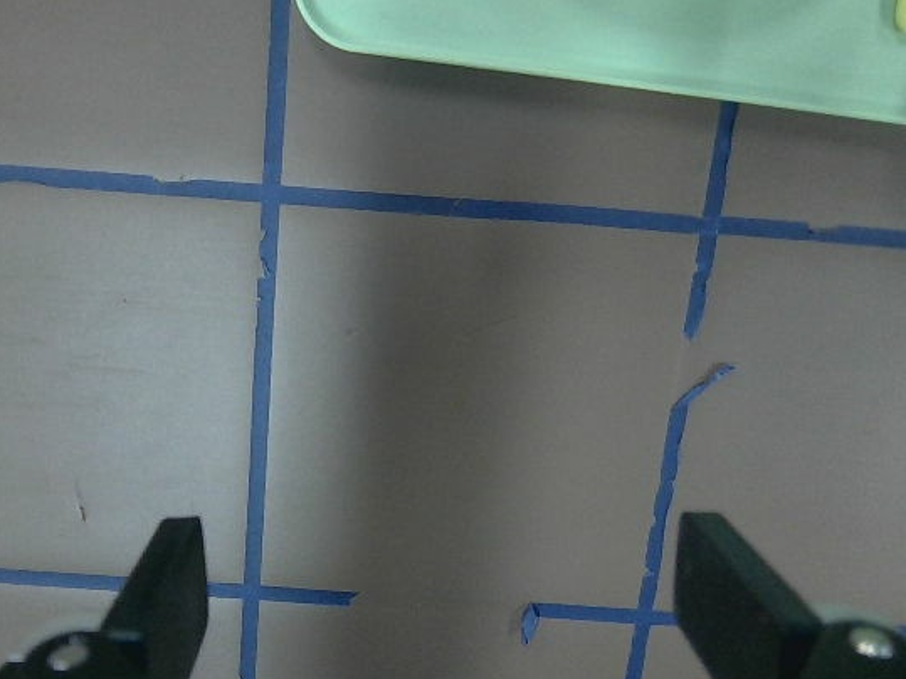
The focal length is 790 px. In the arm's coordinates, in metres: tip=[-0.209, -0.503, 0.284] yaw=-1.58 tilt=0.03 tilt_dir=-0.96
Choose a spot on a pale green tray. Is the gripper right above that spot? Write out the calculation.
Pale green tray: pixel (799, 36)
Going straight down, the gripper lands at: (403, 318)
Error right in the picture ≈ 0.204 m
Error up in the picture ≈ 0.143 m
Picture right, in the arm's axes = (cos(yaw), sin(yaw)) = (cos(-1.58), sin(-1.58)) = (-0.009, -1.000)
Picture up, in the arm's axes = (-sin(yaw), cos(yaw)) = (1.000, -0.009)
Move = error right × picture right + error up × picture up = 0.204 × (-0.009, -1.000) + 0.143 × (1.000, -0.009) = (0.141, -0.205) m
Target = tip + move = (-0.209, -0.503) + (0.141, -0.205) = (-0.068, -0.708) m
Distance to move = √(0.141² + (-0.205)²) = 0.249 m
Lined up (within 0.02 m)? 0.249 ≥ 0.02, so no
